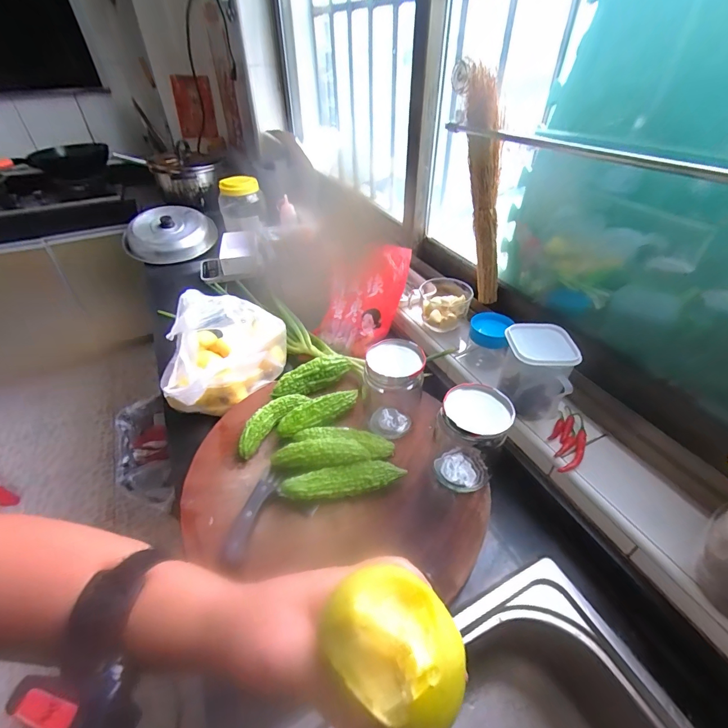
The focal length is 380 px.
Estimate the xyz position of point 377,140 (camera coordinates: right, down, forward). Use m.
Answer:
(0.045, -0.768, 1.302)

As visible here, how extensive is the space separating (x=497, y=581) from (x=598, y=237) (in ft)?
3.574

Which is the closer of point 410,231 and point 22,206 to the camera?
point 410,231

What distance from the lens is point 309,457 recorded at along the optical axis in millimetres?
541

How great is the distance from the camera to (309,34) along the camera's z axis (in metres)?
1.219

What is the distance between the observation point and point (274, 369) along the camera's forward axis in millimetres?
780

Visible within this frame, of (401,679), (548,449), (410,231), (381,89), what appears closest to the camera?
(401,679)

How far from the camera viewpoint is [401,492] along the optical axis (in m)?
0.552

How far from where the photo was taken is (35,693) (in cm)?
21.6

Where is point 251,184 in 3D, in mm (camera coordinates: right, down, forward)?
(-380, -607, 1284)

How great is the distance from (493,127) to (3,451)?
2.420 metres

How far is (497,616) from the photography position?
0.481m

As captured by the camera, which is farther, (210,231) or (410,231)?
(210,231)

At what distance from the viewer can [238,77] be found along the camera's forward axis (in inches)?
56.18

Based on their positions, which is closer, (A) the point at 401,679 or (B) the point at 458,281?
(A) the point at 401,679

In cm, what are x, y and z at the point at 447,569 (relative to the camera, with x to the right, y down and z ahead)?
(10.4, 25.5, 47.2)

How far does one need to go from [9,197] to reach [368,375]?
2458 mm

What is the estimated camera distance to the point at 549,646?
0.547m

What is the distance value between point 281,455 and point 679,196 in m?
2.408

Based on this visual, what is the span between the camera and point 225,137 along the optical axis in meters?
2.080

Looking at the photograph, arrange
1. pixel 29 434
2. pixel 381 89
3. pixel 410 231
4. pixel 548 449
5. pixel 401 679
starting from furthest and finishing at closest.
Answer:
pixel 29 434, pixel 381 89, pixel 410 231, pixel 548 449, pixel 401 679

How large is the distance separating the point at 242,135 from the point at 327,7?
87.8cm

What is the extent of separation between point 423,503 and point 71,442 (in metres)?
2.108
